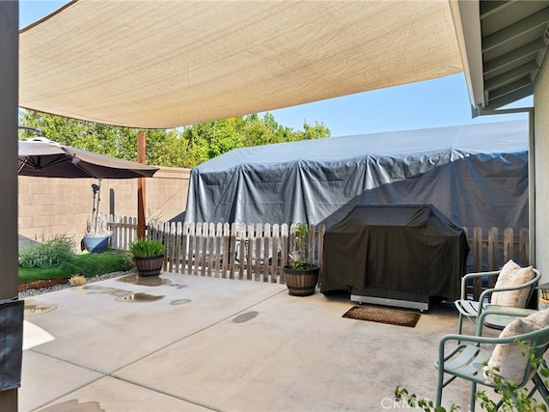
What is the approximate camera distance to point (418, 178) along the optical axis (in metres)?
7.18

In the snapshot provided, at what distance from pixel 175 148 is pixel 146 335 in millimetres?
14555

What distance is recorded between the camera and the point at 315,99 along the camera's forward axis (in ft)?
17.3

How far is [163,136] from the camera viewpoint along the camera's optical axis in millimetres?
17259

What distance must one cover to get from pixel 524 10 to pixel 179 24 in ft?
9.00

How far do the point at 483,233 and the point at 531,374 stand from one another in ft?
15.8

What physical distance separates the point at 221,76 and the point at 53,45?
5.26 ft

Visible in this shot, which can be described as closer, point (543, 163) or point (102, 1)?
point (102, 1)

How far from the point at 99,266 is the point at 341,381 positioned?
576 cm

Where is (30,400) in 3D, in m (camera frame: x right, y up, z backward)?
(-1.74, -1.39, -2.81)

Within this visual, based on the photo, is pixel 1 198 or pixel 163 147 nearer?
pixel 1 198

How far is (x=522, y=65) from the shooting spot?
4310mm

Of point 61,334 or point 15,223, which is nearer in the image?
point 15,223

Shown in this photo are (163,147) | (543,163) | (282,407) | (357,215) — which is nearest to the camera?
(282,407)

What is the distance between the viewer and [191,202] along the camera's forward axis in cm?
934

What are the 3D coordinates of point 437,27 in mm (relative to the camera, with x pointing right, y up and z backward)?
(1330, 1455, -3177)

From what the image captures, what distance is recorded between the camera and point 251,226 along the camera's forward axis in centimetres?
727

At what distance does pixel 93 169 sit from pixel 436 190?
5.81m

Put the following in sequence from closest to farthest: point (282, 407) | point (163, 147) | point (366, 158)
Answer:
point (282, 407), point (366, 158), point (163, 147)

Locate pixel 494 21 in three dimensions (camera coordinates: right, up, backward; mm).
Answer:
(1775, 1487, -3139)

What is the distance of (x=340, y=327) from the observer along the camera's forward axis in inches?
171

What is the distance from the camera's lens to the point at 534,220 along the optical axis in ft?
15.8

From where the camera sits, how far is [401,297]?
16.6ft
